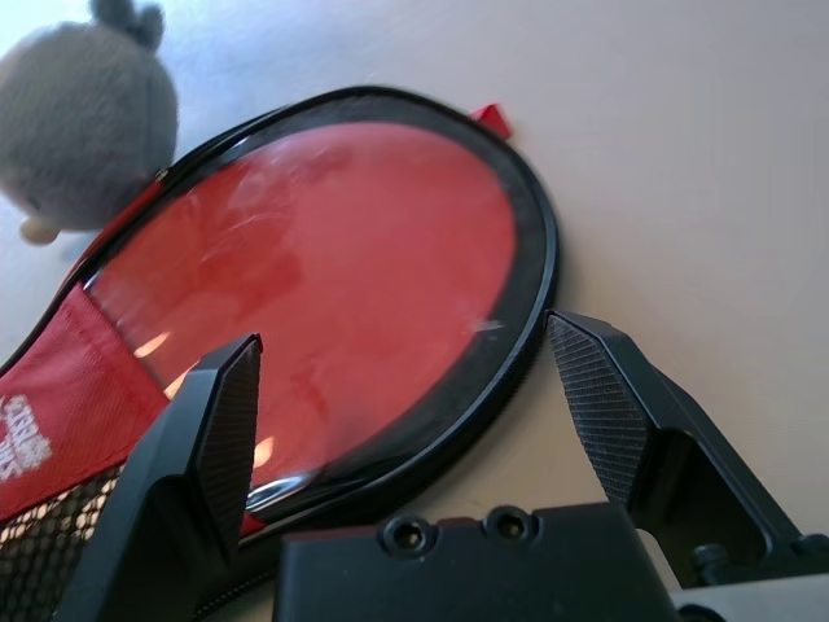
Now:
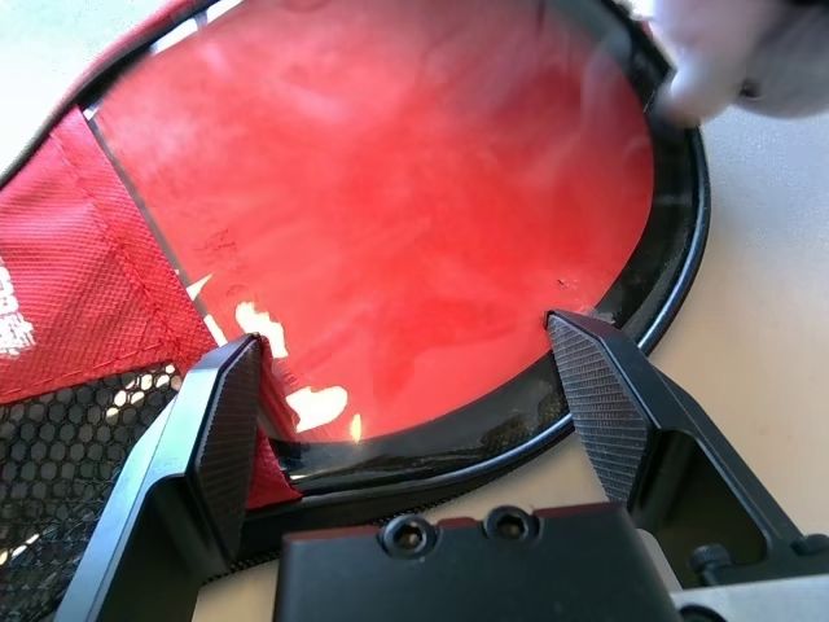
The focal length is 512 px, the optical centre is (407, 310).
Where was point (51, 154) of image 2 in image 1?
[60, 319]
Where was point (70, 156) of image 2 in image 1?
[73, 317]
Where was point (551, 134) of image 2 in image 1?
[429, 222]
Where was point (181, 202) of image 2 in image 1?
[160, 333]
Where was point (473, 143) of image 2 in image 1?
[372, 241]
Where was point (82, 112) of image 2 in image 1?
[82, 284]
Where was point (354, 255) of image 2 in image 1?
[294, 343]
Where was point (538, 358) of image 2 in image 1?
[445, 387]
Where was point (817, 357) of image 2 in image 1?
[659, 337]
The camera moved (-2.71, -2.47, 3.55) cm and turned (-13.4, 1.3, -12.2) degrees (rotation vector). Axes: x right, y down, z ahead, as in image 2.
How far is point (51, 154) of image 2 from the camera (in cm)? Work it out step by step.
In image 1: (60, 319)
Lens distortion: small
Without the rotation = (60, 319) rotated by (13.4, -1.3, 12.2) degrees = (47, 117)
Shift in y = 117 - 154 = -37 px
Pixels from centre = 117 - 310 = -193 px
Depth = (focal length × move down - pixels from centre × move ahead) / shift = (512 × (-2.47) - (-193) × 3.55) / (-37) = (-1264.64 - (-685.15)) / (-37) = -579.49 / (-37) = 15.7 cm
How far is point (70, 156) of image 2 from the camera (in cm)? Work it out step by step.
In image 1: (73, 317)
Lens distortion: small
Without the rotation = (73, 317) rotated by (13.4, -1.3, 12.2) degrees = (61, 118)
Shift in y = 118 - 156 = -38 px
Pixels from centre = 118 - 310 = -192 px
Depth = (focal length × move down - pixels from centre × move ahead) / shift = (512 × (-2.47) - (-192) × 3.55) / (-38) = (-1264.64 - (-681.6)) / (-38) = -583.04 / (-38) = 15.3 cm
